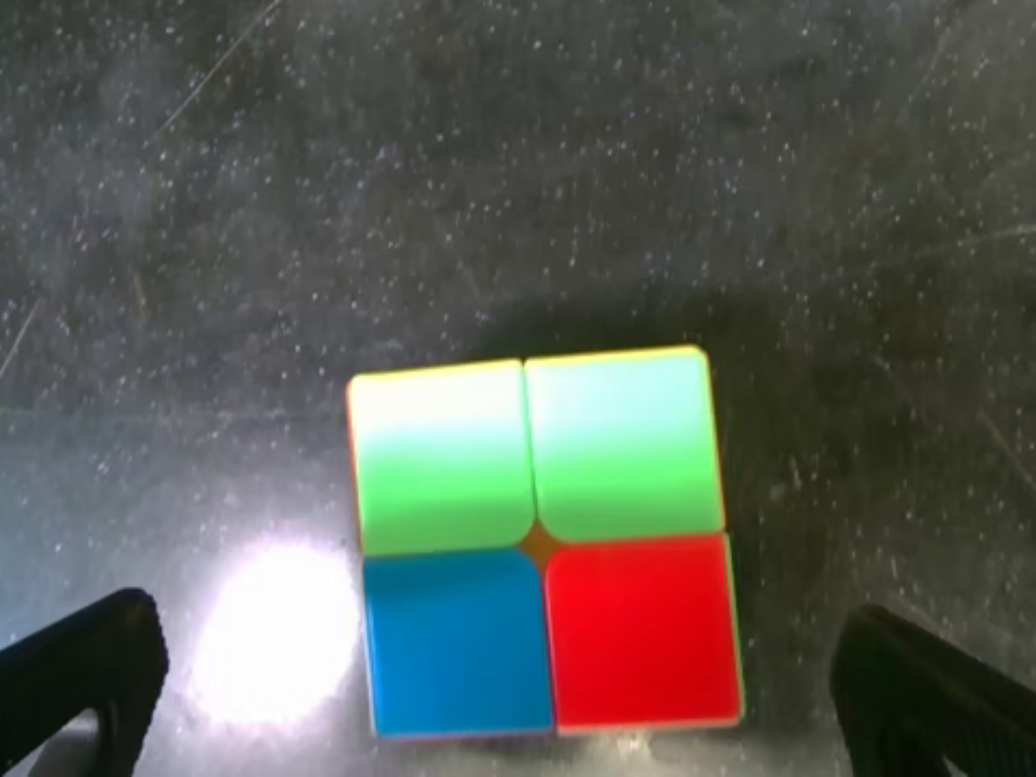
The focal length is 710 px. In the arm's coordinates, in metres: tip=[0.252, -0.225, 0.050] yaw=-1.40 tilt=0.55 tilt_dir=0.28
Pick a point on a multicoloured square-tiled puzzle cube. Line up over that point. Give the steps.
Multicoloured square-tiled puzzle cube: at (553, 618)
Where the gripper would land: (501, 612)
Error right in the image ≈ 0.007 m
Error up in the image ≈ 0.001 m
Image right, in the arm's axes = (cos(yaw), sin(yaw)) = (cos(-1.40), sin(-1.40)) = (0.170, -0.985)
Image up, in the arm's axes = (-sin(yaw), cos(yaw)) = (0.985, 0.170)
Move = error right · image right + error up · image up = 0.007 · (0.170, -0.985) + 0.001 · (0.985, 0.170) = (0.002, -0.007) m
Goal = tip + move = (0.252, -0.225) + (0.002, -0.007) = (0.254, -0.232) m
Distance to move = √(0.002² + (-0.007)²) = 0.007 m
Lined up already (within 0.02 m)? 0.007 < 0.02, so yes
